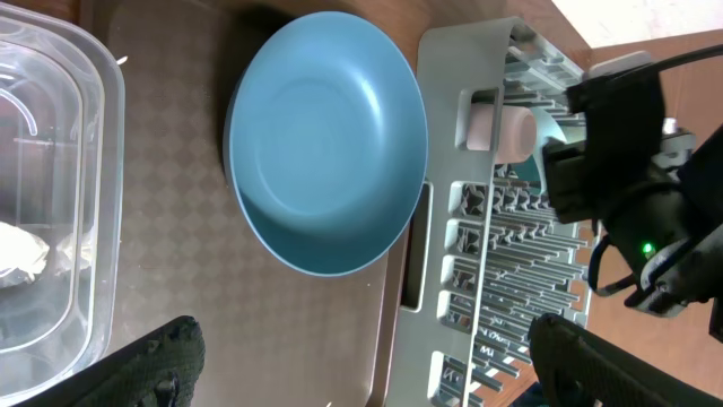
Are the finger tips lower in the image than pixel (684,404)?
No.
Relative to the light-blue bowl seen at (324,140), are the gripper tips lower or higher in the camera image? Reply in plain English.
In the camera image, the gripper tips appear lower than the light-blue bowl seen at (324,140).
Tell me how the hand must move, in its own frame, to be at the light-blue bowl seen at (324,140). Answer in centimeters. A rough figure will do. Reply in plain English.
The fingertips will meet the light-blue bowl seen at (324,140) after a gripper-frame move of 4 cm to the left, 2 cm down and 25 cm forward.
